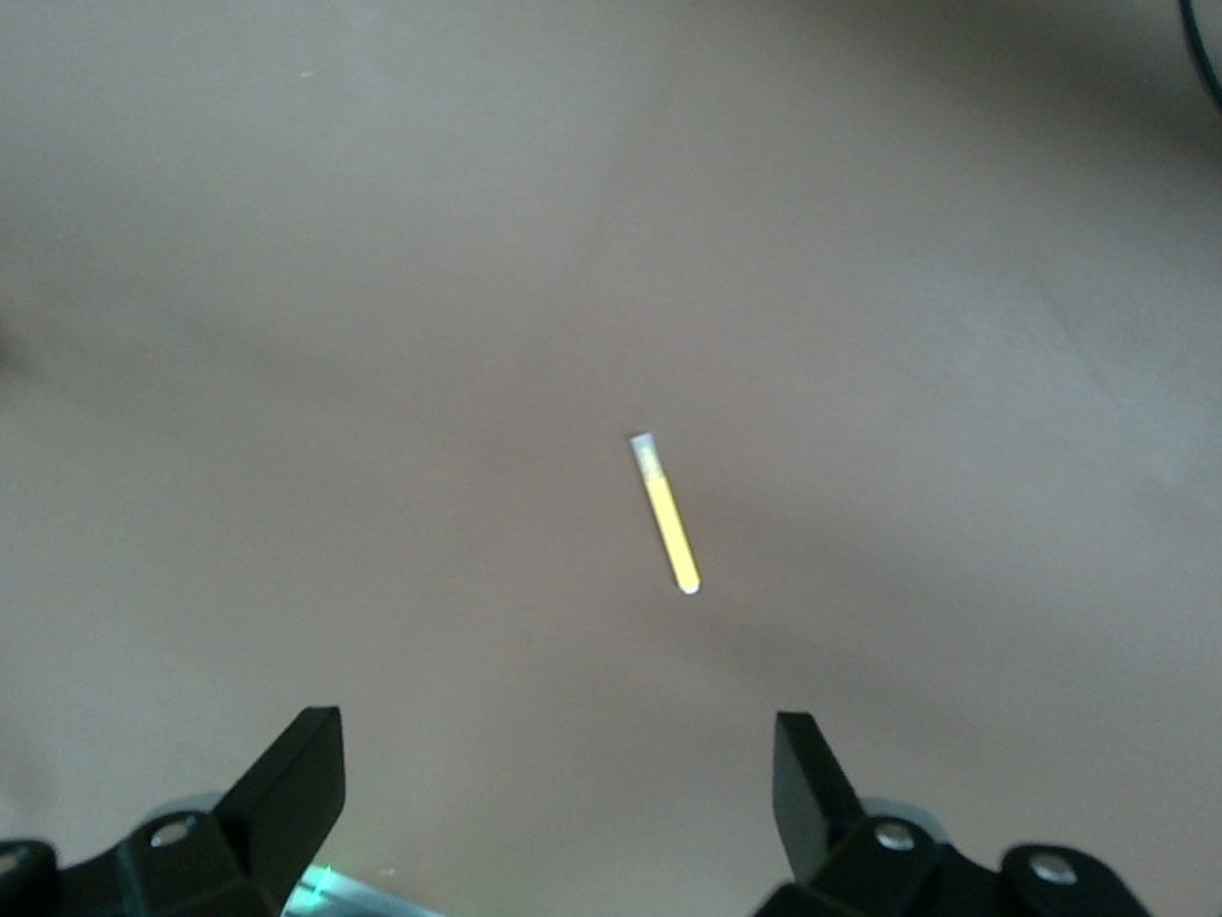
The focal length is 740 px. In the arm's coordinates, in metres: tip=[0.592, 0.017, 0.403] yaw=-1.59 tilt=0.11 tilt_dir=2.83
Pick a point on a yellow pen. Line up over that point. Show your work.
Yellow pen: at (642, 444)
Spot straight below the gripper: (612, 420)
Offset right in the image: about 0.022 m
Offset up in the image: about -0.018 m
Image right, in the arm's axes = (cos(yaw), sin(yaw)) = (cos(-1.59), sin(-1.59)) = (-0.019, -1.000)
Image up, in the arm's axes = (-sin(yaw), cos(yaw)) = (1.000, -0.019)
Move = offset right * image right + offset up * image up = 0.022 * (-0.019, -1.000) + (-0.018) * (1.000, -0.019) = (-0.018, -0.022) m
New position = tip + move = (0.592, 0.017) + (-0.018, -0.022) = (0.574, -0.005) m
Length of the move = sqrt((-0.018)^2 + (-0.022)^2) = 0.028 m
Lined up before the move (within 0.02 m)? 0.028 >= 0.02, so no
